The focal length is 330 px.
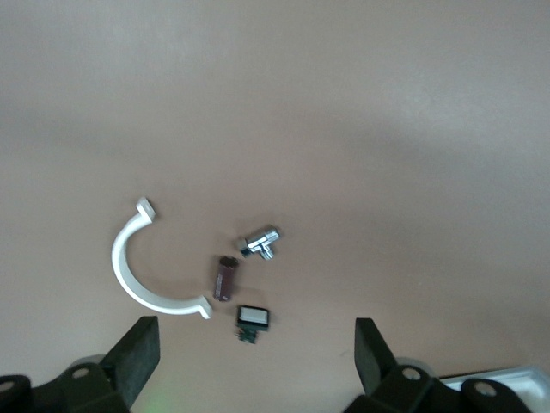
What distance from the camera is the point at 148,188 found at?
17.59 inches

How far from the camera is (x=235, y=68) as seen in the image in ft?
1.30

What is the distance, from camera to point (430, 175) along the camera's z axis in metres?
0.46

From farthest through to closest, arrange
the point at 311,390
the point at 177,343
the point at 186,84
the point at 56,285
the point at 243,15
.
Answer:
the point at 311,390, the point at 177,343, the point at 56,285, the point at 186,84, the point at 243,15

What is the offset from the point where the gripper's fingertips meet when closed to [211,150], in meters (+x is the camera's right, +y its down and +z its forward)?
(-0.075, -0.140, 0.267)

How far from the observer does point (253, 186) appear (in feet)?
1.48

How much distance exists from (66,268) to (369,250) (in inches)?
17.70

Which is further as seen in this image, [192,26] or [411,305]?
[411,305]

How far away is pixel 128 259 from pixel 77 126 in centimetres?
19.3

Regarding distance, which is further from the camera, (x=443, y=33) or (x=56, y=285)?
(x=56, y=285)

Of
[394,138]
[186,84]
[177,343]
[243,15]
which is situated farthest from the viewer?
[177,343]

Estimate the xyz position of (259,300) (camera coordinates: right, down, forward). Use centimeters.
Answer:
(-2.9, 14.2, 52.2)

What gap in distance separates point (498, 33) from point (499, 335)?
48.1 cm

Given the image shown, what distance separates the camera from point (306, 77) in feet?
1.32

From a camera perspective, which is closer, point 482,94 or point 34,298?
point 482,94

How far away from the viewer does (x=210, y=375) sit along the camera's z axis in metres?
0.58

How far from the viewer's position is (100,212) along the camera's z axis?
0.46 meters

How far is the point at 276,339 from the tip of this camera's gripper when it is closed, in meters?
0.42

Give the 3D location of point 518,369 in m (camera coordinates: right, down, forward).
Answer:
(0.435, 0.287, 0.597)

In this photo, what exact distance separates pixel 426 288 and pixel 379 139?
0.26 meters

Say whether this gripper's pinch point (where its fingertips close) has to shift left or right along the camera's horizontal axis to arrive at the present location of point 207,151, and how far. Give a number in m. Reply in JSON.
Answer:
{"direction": "left", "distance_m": 0.081}

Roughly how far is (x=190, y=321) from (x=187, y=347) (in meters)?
0.05

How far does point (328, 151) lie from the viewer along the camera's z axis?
17.27 inches

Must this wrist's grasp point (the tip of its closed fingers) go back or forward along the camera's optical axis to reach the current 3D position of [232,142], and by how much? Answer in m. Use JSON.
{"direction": "forward", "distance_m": 0.265}

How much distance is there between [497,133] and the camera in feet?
1.44

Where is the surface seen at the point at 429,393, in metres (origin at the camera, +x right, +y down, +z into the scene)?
(0.045, 0.054, 0.097)

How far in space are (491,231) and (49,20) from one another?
638mm
